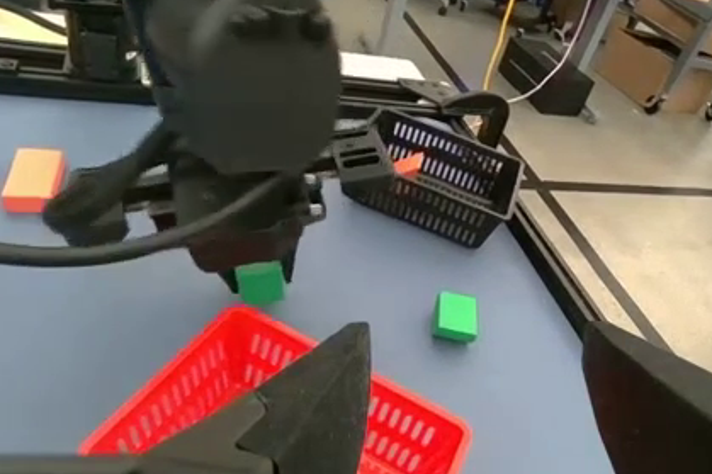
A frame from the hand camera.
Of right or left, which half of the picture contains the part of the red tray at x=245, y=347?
left

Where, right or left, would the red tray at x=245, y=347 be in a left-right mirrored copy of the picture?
right

